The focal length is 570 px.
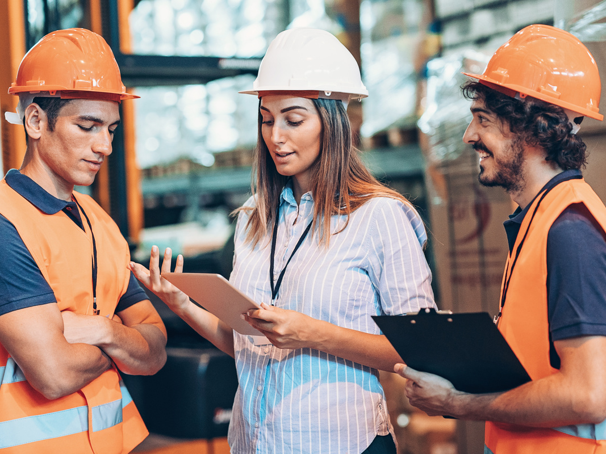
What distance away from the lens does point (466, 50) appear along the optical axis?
3855 mm

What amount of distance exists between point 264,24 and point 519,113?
4.57 meters

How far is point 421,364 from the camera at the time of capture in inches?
56.0

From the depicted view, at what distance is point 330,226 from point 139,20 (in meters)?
4.89

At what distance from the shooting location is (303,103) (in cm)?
171

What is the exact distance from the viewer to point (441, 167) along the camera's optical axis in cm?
398

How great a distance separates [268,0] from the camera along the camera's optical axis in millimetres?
5615

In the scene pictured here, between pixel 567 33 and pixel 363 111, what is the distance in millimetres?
3691

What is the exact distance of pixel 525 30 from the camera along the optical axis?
1549 millimetres

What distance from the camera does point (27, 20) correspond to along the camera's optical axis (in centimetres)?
322

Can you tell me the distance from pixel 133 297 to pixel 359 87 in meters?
1.01

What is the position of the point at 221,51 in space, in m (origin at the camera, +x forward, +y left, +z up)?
(5.68, 0.80, 1.74)

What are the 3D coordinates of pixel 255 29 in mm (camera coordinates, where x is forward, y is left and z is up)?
(5623, 461, 1936)

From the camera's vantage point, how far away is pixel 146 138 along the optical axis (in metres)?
6.27

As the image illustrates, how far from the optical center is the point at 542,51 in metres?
1.46

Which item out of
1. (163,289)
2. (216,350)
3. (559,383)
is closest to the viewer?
(559,383)

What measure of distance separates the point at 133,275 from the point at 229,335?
0.44m

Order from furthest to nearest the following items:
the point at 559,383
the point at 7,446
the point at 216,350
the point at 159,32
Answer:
the point at 159,32
the point at 216,350
the point at 7,446
the point at 559,383

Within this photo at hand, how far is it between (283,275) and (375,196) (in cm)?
36

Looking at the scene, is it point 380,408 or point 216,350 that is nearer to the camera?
point 380,408

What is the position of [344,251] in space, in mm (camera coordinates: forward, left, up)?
(1618, -117, -68)

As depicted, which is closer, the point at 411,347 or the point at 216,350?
the point at 411,347

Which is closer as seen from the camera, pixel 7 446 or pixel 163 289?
pixel 7 446
